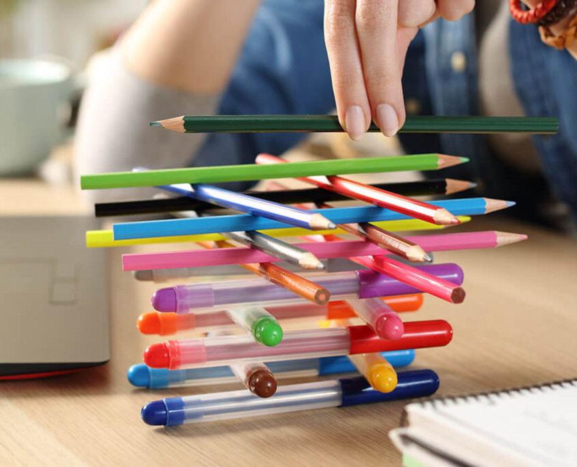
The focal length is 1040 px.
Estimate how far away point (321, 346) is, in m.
0.46
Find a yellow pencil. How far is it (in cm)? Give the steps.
Pixel: (274, 232)
Opposite edges: (86, 243), (468, 221)
Apparent size = sqrt((468 - 86)**2 + (243 - 221)**2) = 383 px
Real size ~ 16.9 cm
Distance = focal length * real size / apparent size = 1040 * 16.9 / 383 = 45.9 cm
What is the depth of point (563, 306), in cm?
61.8
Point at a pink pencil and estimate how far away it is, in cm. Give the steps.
Pixel: (316, 250)
Opposite edges: (122, 263), (524, 236)
Apparent size = sqrt((524 - 122)**2 + (263 - 236)**2) = 403 px
Real size ~ 17.3 cm
Distance = focal length * real size / apparent size = 1040 * 17.3 / 403 = 44.6 cm
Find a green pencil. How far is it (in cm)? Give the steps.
Pixel: (336, 126)
Opposite edges: (150, 123), (557, 126)
Apparent size = sqrt((557 - 150)**2 + (126 - 123)**2) = 407 px
Real size ~ 17.5 cm
Distance = focal length * real size / apparent size = 1040 * 17.5 / 407 = 44.7 cm
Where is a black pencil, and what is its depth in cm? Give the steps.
Pixel: (277, 197)
Opposite edges: (94, 208), (474, 184)
Apparent size = sqrt((474 - 94)**2 + (208 - 184)**2) = 381 px
Real size ~ 17.5 cm
Distance = focal length * real size / apparent size = 1040 * 17.5 / 381 = 47.8 cm
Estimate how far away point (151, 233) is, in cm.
43.4
